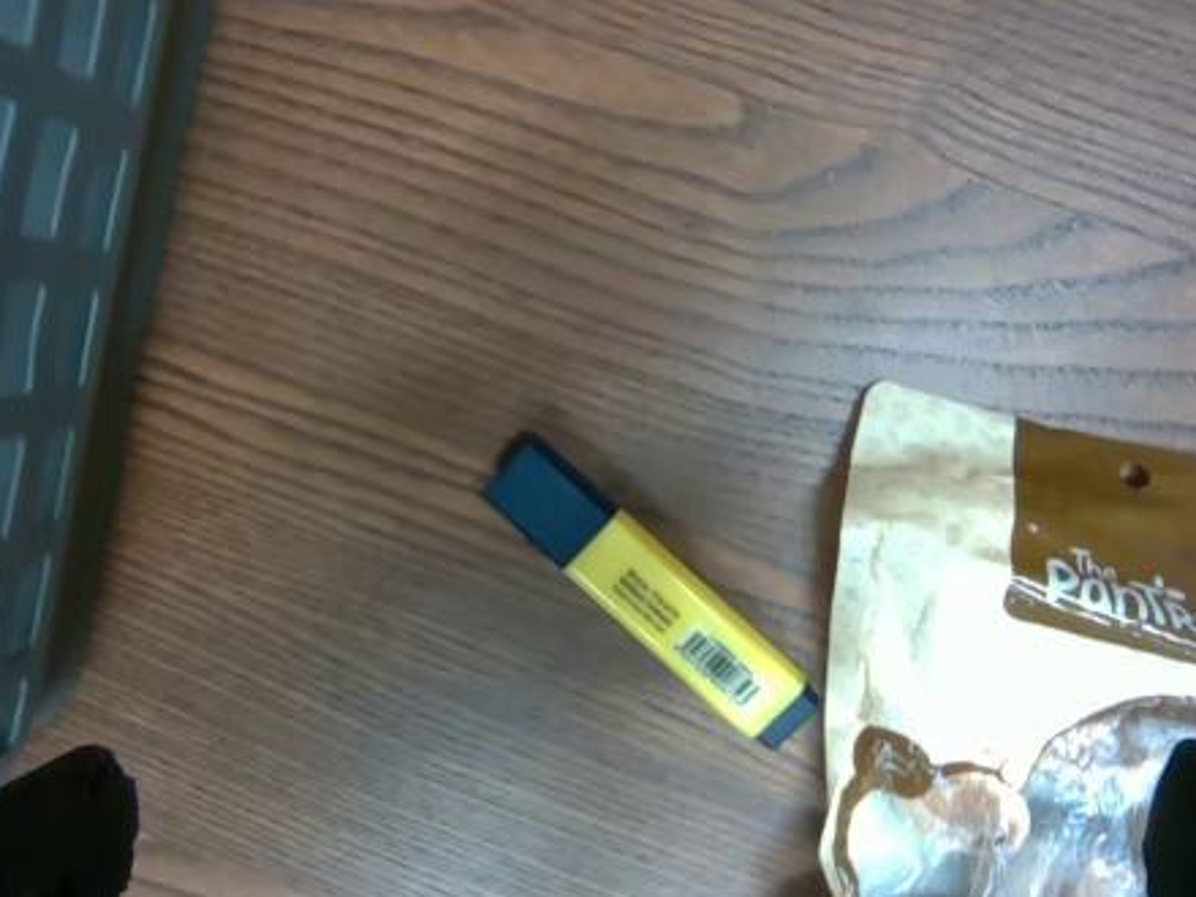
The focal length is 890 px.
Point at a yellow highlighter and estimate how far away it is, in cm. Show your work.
Pixel: (564, 515)
Edges: (505, 461), (797, 726)
Apparent size = √((797 - 505)² + (726 - 461)²) = 394 px
Actual size ≈ 11.4 cm
Depth = focal length · actual size / apparent size = 890 · 11.4 / 394 = 25.8 cm
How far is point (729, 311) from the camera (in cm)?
25.6
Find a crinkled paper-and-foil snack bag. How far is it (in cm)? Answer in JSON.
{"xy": [1115, 599], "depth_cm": 22.4}
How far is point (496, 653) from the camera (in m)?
0.277
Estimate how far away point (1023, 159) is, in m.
0.244
